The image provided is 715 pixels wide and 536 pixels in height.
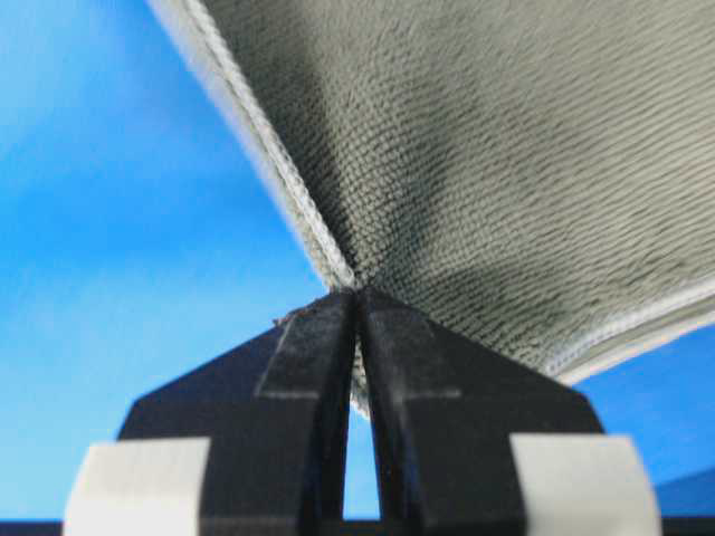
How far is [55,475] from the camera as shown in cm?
25.6

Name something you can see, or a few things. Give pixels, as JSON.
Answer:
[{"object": "towel", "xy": [503, 166]}]

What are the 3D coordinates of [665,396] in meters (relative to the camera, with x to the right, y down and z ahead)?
(0.091, 0.035, 0.212)

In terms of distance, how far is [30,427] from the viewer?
25.1 centimetres

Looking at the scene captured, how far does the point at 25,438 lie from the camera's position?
0.830 ft

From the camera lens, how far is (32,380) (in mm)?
245

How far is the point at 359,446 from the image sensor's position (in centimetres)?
24.0

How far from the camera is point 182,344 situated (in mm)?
230

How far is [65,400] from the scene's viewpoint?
24.5 cm

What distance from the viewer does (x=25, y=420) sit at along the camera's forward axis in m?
0.251
